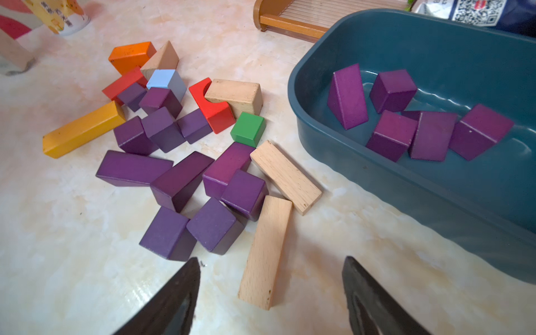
Q: To guide a person at the camera from the green block at [250, 126] to the orange block at [127, 57], do I say go right or left?
A: left
Q: If a person has spotted the orange block at [127, 57], is looking leftward in the picture the right advice for finding the green block at [250, 126]?
A: no
Q: Suppose the image is mirrored across its vertical midline. Is the light blue block at [164, 78] then left or right of centre?
A: right
